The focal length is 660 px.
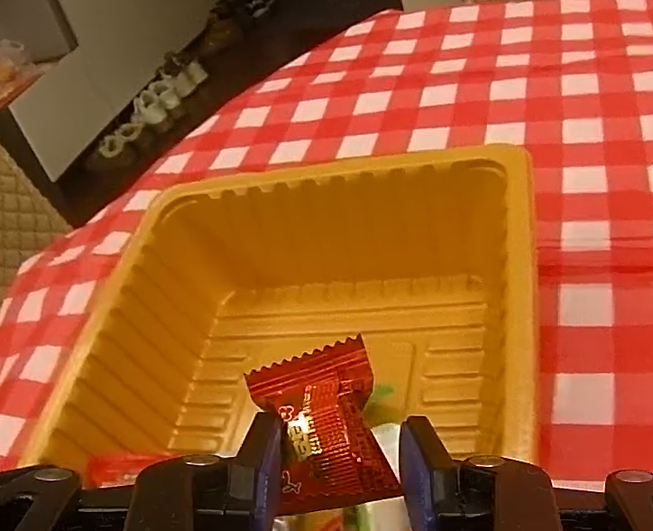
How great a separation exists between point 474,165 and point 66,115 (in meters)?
2.15

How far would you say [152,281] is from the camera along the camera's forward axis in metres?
0.36

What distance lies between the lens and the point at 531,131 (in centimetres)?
45.2

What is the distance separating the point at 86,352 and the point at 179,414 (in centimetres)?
6.7

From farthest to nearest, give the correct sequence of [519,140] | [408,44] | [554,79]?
[408,44]
[554,79]
[519,140]

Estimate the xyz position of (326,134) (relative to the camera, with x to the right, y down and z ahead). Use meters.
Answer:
(0.000, -0.104, 0.527)

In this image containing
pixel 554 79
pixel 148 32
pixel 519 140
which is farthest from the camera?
pixel 148 32

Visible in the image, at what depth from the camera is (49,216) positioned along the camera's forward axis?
1.04m

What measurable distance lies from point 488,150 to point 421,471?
0.26m

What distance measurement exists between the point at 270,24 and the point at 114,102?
91.6 cm

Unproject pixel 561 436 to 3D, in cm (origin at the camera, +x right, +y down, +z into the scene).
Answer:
(10.3, 7.5, 27.9)

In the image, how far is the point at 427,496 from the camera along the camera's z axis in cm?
9.9

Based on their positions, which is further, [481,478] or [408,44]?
[408,44]

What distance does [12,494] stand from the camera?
83 mm

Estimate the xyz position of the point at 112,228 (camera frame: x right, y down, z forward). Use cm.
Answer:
(-16.7, -2.9, 50.8)

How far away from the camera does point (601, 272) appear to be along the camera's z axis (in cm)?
33.9

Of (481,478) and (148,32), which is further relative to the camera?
(148,32)

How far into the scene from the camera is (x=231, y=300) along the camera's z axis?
40.8cm

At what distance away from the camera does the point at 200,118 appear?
95.19 inches

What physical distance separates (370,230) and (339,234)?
18mm

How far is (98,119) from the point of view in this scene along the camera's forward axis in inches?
92.09

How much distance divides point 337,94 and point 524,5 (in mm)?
220

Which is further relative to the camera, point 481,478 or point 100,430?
point 100,430
